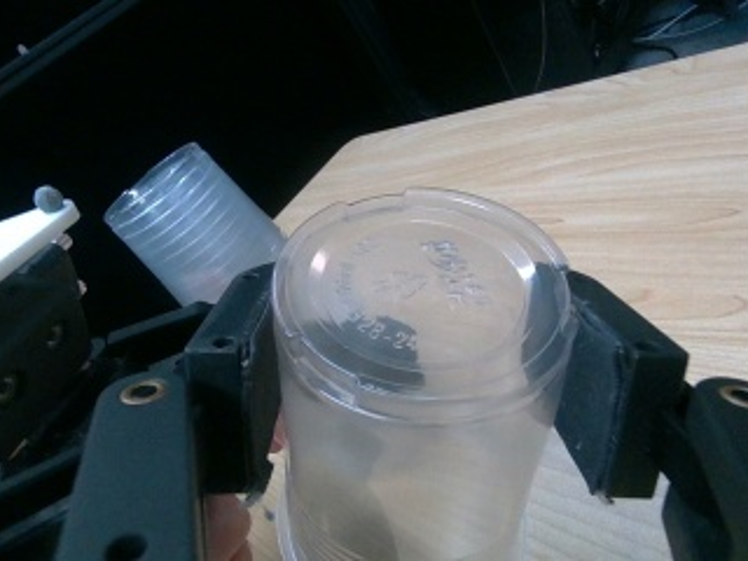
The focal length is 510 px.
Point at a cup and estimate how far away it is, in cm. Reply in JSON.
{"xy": [426, 321], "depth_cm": 8.7}
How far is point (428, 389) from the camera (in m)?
0.078
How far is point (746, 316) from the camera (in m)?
0.222
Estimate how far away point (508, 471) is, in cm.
8.9
